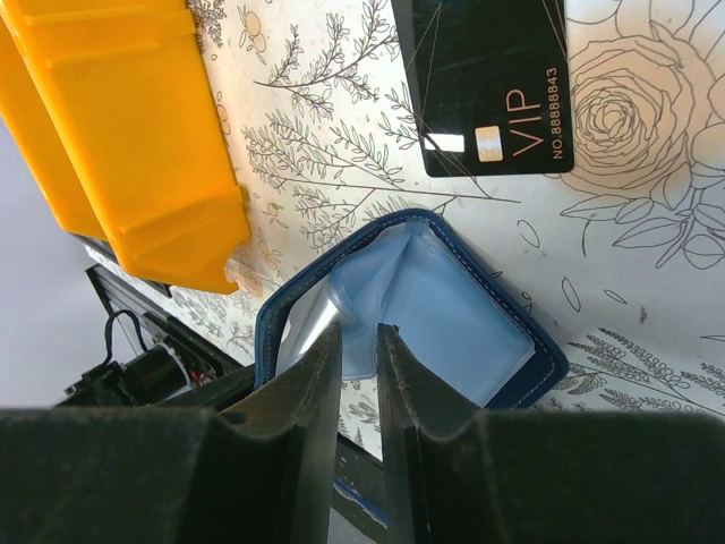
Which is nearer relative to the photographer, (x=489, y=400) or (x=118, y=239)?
(x=489, y=400)

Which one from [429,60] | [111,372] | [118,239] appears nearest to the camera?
[429,60]

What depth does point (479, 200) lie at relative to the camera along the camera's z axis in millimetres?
154

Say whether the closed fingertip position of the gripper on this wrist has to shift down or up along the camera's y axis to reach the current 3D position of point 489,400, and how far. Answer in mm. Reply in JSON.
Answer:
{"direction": "down", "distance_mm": 31}

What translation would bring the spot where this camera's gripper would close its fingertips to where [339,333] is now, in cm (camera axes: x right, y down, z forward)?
(-0.6, -0.3, -1.6)

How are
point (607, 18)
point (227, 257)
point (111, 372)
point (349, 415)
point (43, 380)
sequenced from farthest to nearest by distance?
point (43, 380) > point (111, 372) > point (349, 415) > point (227, 257) > point (607, 18)

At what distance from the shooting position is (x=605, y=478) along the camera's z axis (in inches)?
1.20

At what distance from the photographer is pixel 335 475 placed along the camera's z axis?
1.264ft

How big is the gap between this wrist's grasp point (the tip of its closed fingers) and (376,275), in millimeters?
25

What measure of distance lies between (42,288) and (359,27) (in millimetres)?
736

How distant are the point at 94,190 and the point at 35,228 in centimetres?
58.6

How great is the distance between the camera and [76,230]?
295 mm

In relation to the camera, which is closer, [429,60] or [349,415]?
[429,60]

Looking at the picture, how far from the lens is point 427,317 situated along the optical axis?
0.182 meters

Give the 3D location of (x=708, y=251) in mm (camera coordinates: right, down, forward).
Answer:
(90, -7, 114)

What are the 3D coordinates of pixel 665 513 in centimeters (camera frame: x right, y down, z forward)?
(2.0, 1.6, 2.9)

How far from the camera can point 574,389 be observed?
164mm

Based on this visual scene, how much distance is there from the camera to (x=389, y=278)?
0.554 ft

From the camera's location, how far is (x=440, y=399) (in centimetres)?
8.4

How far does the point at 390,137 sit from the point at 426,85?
27 millimetres

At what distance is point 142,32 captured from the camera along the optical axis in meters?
0.199

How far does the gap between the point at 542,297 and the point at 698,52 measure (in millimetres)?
82

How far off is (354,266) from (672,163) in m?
0.096

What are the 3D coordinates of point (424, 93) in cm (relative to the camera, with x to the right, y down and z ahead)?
(2.1, -6.2, 15.0)

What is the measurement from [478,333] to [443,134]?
3.03 inches

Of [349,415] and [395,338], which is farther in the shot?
[349,415]

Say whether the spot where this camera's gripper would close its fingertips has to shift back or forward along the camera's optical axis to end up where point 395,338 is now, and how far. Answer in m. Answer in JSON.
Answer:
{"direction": "back", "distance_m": 0.021}
